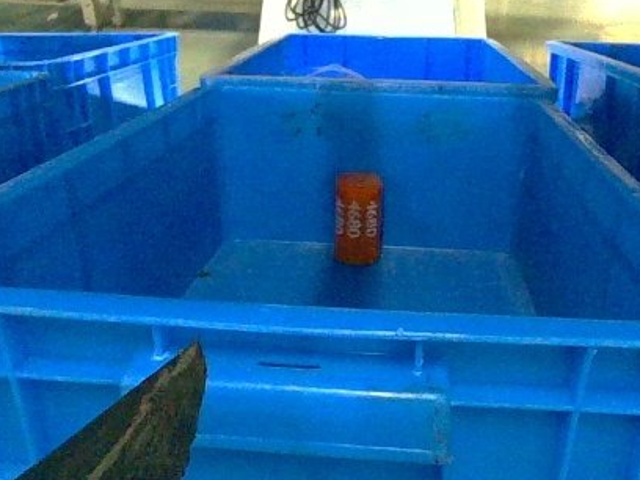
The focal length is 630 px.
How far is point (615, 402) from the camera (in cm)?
20.6
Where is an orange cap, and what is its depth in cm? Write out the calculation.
Position in the image: (358, 218)
Edge pixels: (357, 264), (359, 173)
Apparent span = sqrt((359 - 357)^2 + (264 - 173)^2) = 91 px
Real span ≈ 8.5 cm
Distance = focal length * real span / apparent span = 630 * 8.5 / 91 = 58.8 cm
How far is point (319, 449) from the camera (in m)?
0.213
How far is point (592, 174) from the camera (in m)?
0.383
